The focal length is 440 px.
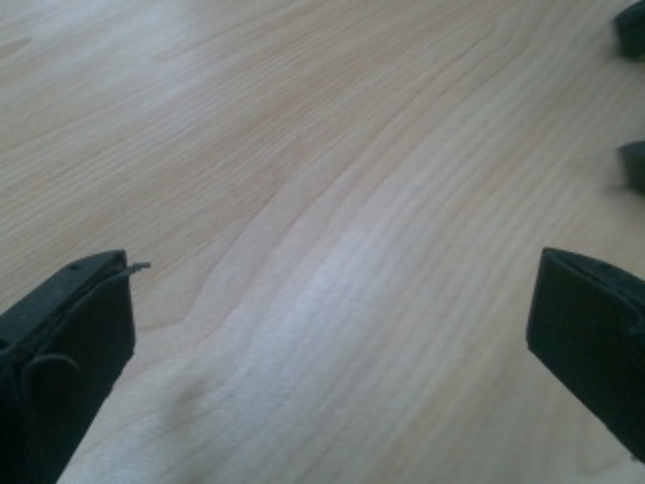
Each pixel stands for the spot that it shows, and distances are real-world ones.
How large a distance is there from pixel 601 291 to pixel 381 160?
0.116 m

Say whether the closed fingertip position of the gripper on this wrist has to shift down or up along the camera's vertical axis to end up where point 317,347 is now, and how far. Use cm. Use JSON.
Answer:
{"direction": "down", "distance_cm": 2.6}

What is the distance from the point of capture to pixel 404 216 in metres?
0.171

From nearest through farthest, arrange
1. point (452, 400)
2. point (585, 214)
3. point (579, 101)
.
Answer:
point (452, 400) < point (585, 214) < point (579, 101)

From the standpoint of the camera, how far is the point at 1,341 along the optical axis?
57 mm

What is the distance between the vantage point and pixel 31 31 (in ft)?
0.647

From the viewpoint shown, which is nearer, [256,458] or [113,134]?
[256,458]

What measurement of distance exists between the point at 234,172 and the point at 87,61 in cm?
9.4

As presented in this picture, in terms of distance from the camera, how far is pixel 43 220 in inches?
5.88

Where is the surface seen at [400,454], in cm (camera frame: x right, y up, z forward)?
(2.2, -6.1, 12.7)

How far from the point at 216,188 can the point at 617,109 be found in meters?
0.193

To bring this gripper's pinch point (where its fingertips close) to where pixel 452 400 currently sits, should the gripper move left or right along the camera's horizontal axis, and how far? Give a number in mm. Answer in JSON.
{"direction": "right", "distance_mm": 40}

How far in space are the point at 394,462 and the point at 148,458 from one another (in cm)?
7.0

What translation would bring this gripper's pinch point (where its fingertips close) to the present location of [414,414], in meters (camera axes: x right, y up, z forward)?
(0.028, -0.044, 0.019)

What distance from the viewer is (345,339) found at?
0.143 m

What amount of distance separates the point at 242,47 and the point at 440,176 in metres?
0.112

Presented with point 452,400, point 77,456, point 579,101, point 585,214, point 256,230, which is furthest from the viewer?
point 579,101

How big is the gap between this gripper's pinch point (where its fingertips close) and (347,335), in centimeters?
3.9

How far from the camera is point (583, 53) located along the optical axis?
23.9cm

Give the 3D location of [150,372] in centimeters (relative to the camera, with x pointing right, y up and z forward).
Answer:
(-5.3, -4.0, 13.0)

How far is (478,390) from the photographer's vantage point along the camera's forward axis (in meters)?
0.140

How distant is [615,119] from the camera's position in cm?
21.6

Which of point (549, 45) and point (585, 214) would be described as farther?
point (549, 45)

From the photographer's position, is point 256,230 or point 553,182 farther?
point 553,182

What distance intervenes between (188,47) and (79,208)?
0.324 feet

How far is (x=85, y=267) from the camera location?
78 millimetres

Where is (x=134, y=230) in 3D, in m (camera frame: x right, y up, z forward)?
(-0.068, 0.004, 0.152)
